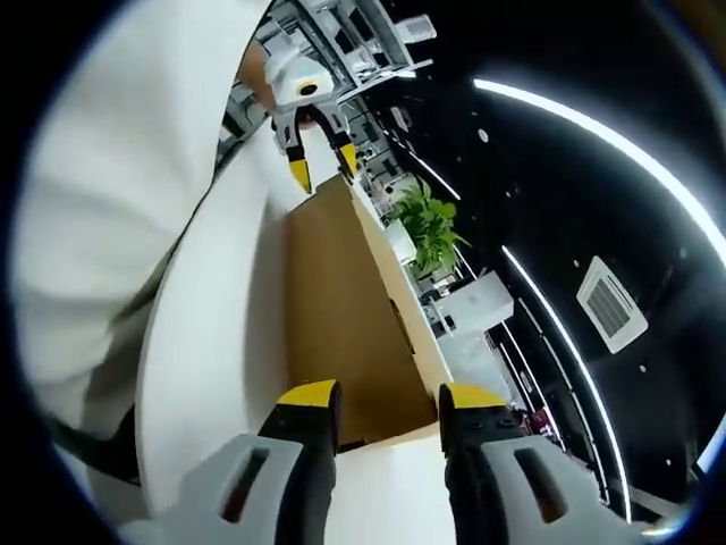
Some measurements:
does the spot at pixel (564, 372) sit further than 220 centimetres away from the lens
Yes
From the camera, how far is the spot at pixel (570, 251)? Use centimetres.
Close to 230.3 centimetres.
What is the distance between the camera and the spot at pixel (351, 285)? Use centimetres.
I'd estimate 17.2 centimetres.
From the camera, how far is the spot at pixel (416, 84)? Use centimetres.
I'd estimate 333.1 centimetres.
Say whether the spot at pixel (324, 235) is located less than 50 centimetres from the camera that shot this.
Yes
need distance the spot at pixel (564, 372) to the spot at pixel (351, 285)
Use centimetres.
About 553.4 centimetres.
